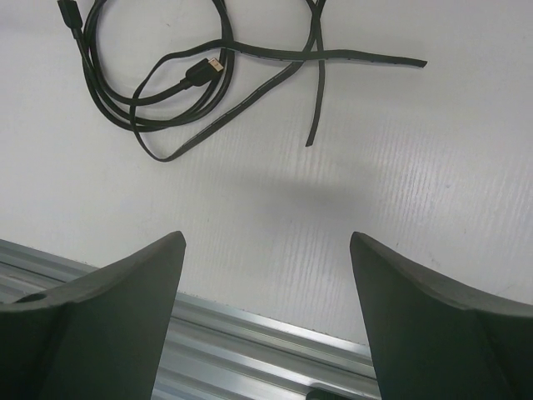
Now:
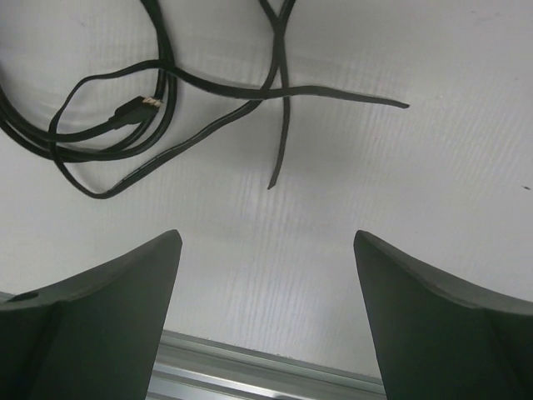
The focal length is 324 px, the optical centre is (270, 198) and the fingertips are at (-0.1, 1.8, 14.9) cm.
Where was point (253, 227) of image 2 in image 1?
[292, 187]
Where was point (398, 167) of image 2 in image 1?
[423, 122]
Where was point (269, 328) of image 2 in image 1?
[304, 298]
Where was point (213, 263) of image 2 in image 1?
[254, 226]
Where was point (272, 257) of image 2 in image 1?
[309, 218]
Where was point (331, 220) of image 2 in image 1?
[363, 177]
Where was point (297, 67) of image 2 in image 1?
[330, 37]
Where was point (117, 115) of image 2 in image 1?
[187, 75]
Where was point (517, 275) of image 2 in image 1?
out of view
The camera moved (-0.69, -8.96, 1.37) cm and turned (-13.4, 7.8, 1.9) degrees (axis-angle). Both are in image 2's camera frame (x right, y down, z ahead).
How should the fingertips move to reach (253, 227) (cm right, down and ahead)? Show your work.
Same point in image 1: (292, 187)
Lens distortion: small
Corrected for the turn = (292, 187) rotated by (13.4, -7.8, -1.9) degrees = (246, 109)
Shift in y = 109 - 227 = -118 px
Pixels from centre = 109 - 198 = -89 px
Depth = (focal length * move down - pixels from centre * move ahead) / shift = (324 * (-8.96) - (-89) * 1.37) / (-118) = (-2903.04 - (-121.93)) / (-118) = -2781.11 / (-118) = 23.6 cm
Right of the camera = (x - centre x) * depth / focal length = (253 - 270) * 23.6 / 324 = -1.2 cm
Down from the camera = (y - centre y) * depth / focal length = (227 - 198) * 23.6 / 324 = 2.1 cm
Offset = (right, down, depth) - fingertips = (-1.2, 2.1, 23.6) - (-0.1, 1.8, 14.9) = (-1.1, 0.3, 8.7) cm
Between the fingers? no
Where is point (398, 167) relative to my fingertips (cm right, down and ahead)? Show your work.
Same point in image 1: (423, 122)
Lens distortion: small
Corrected for the turn = (423, 122) rotated by (13.4, -7.8, -1.9) degrees = (379, 38)
Shift in y = 38 - 167 = -129 px
Pixels from centre = 38 - 198 = -160 px
Depth = (focal length * move down - pixels from centre * move ahead) / shift = (324 * (-8.96) - (-160) * 1.37) / (-129) = (-2903.04 - (-219.2)) / (-129) = -2683.84 / (-129) = 20.8 cm
Right of the camera = (x - centre x) * depth / focal length = (398 - 270) * 20.8 / 324 = 8.2 cm
Down from the camera = (y - centre y) * depth / focal length = (167 - 198) * 20.8 / 324 = -2.0 cm
Offset = (right, down, depth) - fingertips = (8.2, -2.0, 20.8) - (-0.1, 1.8, 14.9) = (8.3, -3.8, 5.9) cm
Between the fingers? no
